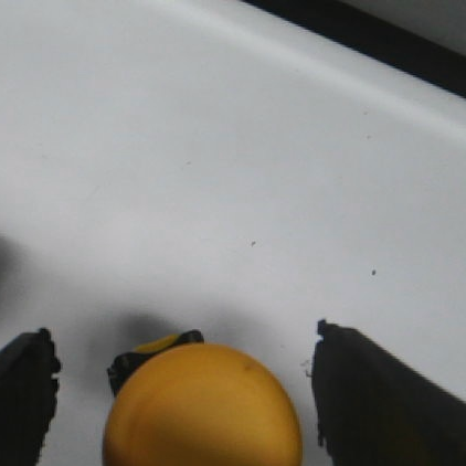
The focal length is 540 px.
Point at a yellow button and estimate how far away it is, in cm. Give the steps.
Location: (202, 437)
Edge pixels: (105, 430), (300, 430)
Apparent size = 300 − 105 = 195 px
True size ≈ 3.8 cm
Depth = focal length × true size / apparent size = 540 × 3.8 / 195 = 10.5 cm
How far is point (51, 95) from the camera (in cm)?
18.9
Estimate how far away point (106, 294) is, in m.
0.179
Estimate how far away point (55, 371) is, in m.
0.158
